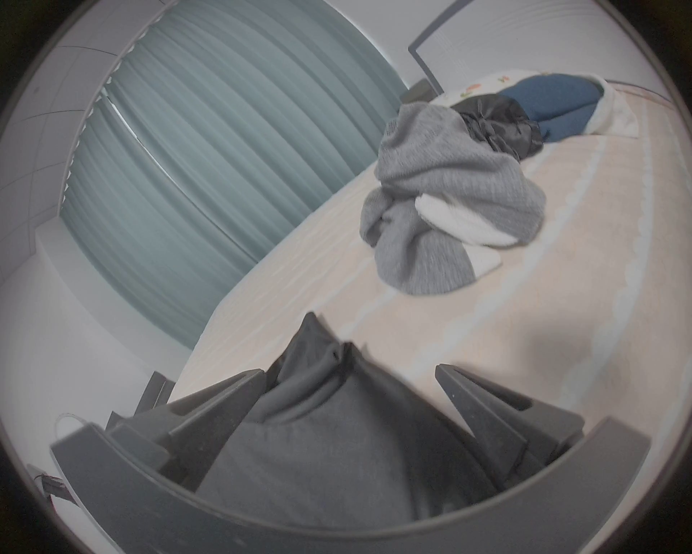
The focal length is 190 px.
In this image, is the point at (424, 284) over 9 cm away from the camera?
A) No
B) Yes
B

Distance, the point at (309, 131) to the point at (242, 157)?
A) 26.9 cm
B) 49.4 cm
B

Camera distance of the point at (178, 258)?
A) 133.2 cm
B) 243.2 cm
A

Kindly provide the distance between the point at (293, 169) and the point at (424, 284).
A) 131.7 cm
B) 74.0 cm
A

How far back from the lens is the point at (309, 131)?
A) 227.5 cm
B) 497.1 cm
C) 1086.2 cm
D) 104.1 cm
D

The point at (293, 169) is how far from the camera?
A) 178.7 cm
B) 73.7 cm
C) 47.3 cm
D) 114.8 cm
D

